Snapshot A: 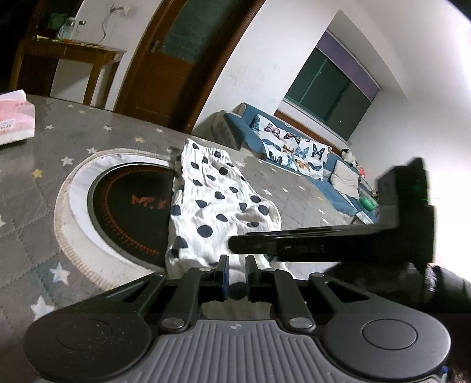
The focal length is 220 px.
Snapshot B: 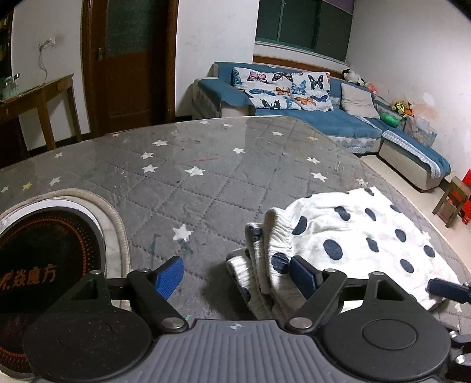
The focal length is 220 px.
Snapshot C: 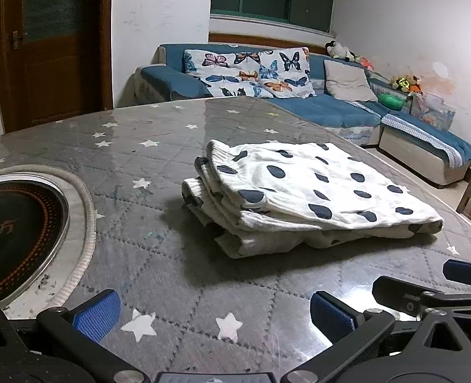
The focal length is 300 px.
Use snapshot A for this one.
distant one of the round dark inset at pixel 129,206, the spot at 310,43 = The spot at 310,43.
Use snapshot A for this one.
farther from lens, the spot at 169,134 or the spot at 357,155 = The spot at 357,155.
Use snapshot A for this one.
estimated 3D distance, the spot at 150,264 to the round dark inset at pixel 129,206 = 0.10m.
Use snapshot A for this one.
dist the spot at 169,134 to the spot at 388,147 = 3.59m.
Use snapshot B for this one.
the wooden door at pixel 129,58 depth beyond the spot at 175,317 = 1.48m.
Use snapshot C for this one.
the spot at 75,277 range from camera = 0.20m.
